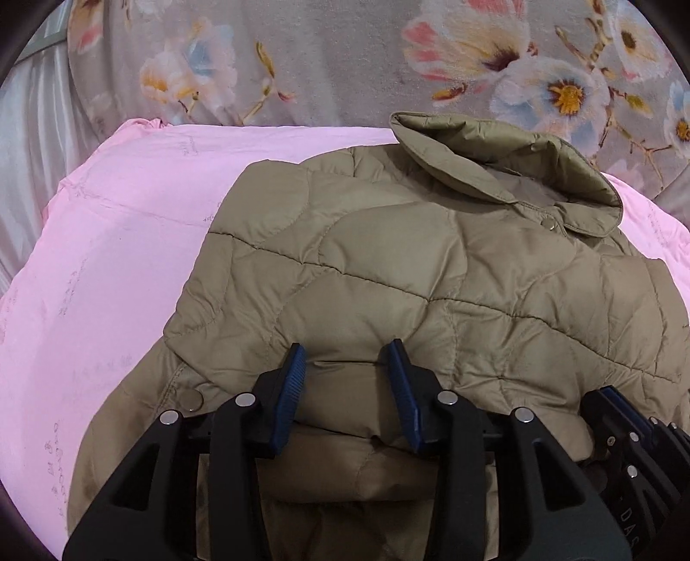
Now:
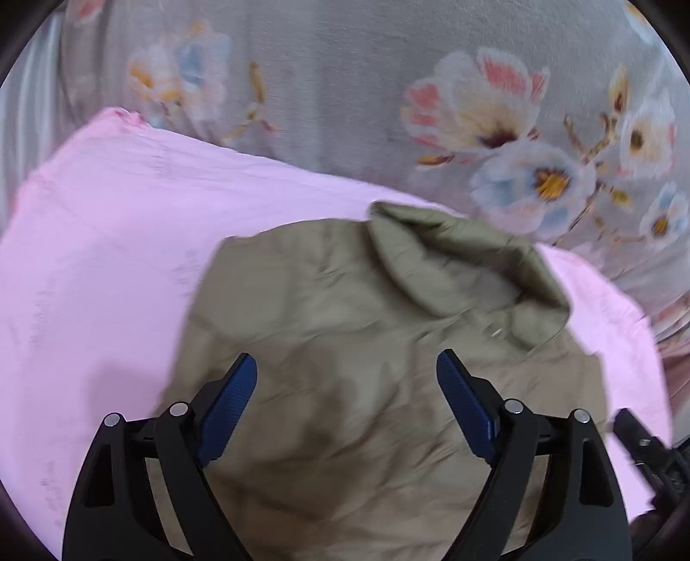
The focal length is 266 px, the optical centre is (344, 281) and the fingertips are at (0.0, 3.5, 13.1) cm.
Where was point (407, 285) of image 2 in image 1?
[441, 171]
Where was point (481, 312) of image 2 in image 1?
[532, 206]
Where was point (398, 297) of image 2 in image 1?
[438, 194]
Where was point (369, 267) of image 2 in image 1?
[403, 175]
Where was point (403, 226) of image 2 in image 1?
[428, 135]
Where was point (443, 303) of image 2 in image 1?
[486, 187]
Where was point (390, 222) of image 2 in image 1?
[412, 131]
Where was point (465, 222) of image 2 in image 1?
[488, 123]
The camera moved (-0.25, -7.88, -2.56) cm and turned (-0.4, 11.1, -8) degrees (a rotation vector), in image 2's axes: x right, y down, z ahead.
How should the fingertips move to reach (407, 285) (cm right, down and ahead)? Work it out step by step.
Same point in image 1: (441, 171)
Lens distortion: too large to triangulate
Depth ≈ 21.9 cm
Right of the camera = (x − centre x) × depth / focal length = (407 − 344) × 21.9 / 266 = 5.2 cm
Down from the camera = (y − centre y) × depth / focal length = (285 − 281) × 21.9 / 266 = 0.3 cm
Offset = (right, down, depth) − fingertips = (5.2, 0.3, 21.9) − (0.0, 3.5, 13.1) = (5.2, -3.2, 8.8) cm
Would closing now pinch that exact spot? no
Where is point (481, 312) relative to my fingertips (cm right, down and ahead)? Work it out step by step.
Same point in image 1: (532, 206)
Lens distortion: too large to triangulate
Depth ≈ 24.8 cm
Right of the camera ≈ 14.2 cm
Down from the camera ≈ 3.2 cm
Offset = (right, down, depth) − fingertips = (14.2, 3.2, 24.8) − (0.0, 3.5, 13.1) = (14.2, -0.3, 11.7) cm
Would closing now pinch that exact spot? no
